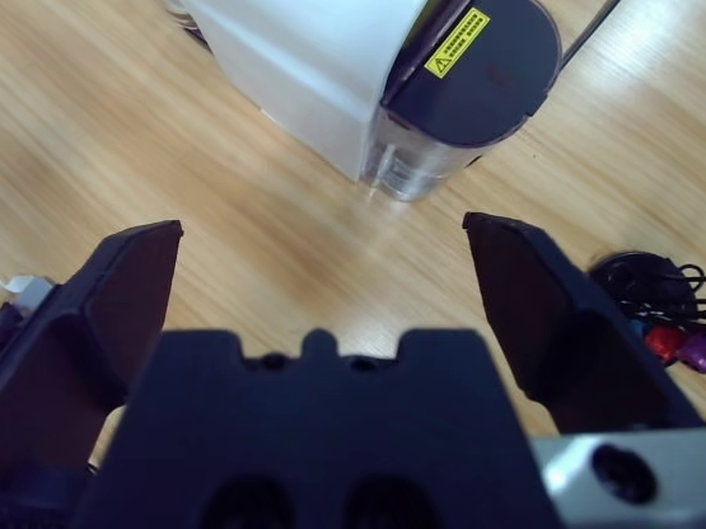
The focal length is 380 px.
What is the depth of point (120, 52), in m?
0.406
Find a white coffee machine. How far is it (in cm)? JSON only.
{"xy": [323, 14], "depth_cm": 19.0}
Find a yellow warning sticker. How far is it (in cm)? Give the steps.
Position in the image: (473, 23)
Endpoints: (433, 72), (482, 12)
Size in pixels = sqrt((482 - 433)^2 + (72 - 12)^2) = 77 px
Actual size ≈ 4.6 cm
Depth = focal length * actual size / size in pixels = 380 * 4.6 / 77 = 22.7 cm
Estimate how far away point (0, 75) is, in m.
0.410
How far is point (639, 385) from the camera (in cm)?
6.3
